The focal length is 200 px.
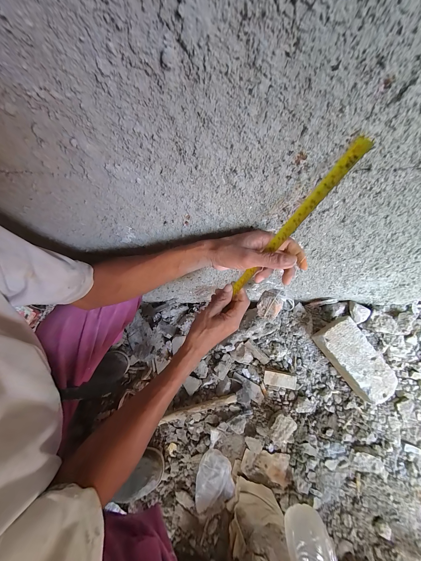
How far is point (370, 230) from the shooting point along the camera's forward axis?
1.064 feet

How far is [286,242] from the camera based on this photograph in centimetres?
28.6

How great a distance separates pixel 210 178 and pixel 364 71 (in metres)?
0.154

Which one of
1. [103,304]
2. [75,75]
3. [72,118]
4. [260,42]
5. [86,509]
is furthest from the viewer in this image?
[103,304]

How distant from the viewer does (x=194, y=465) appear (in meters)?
0.536

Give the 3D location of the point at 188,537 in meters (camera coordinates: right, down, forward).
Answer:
(-0.054, 0.621, 0.486)

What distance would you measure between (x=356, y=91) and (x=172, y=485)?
0.808 meters

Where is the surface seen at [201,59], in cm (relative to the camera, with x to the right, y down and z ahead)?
(-0.7, -16.6, 15.1)

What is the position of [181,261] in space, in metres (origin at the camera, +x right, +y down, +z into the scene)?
(-0.047, -0.031, 0.327)

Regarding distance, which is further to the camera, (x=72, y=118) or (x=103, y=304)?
(x=103, y=304)

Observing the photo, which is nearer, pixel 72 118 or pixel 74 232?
pixel 72 118

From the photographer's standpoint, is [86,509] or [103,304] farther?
[103,304]

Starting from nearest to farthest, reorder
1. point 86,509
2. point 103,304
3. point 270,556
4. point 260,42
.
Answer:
point 260,42 → point 86,509 → point 103,304 → point 270,556

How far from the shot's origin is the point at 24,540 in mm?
176

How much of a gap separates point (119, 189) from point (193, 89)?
0.491 feet

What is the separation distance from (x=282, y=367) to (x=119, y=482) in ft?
1.547

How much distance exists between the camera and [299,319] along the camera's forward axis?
24.88 inches

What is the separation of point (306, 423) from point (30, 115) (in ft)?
2.568

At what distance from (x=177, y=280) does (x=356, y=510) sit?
71.3 cm

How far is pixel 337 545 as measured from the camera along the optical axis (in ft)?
1.506

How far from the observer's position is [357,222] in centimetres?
31.0

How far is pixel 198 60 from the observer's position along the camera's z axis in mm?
151

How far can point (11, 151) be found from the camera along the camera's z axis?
0.223 metres
